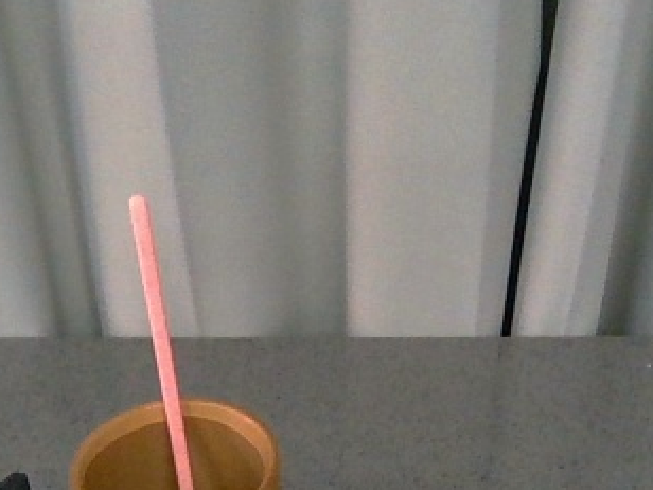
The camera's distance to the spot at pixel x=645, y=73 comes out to 58.9 cm.
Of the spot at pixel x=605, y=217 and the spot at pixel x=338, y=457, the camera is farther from the spot at pixel x=605, y=217.
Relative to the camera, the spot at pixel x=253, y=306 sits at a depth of 64.7 cm.
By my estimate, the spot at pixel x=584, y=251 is 62.2 cm from the camera.
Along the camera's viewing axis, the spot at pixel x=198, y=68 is 54.7 cm out.
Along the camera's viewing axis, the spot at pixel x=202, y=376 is 59.5 cm out.
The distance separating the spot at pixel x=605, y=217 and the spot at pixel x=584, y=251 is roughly 2.8 cm.
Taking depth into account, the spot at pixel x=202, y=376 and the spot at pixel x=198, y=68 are 21.1 cm apart.
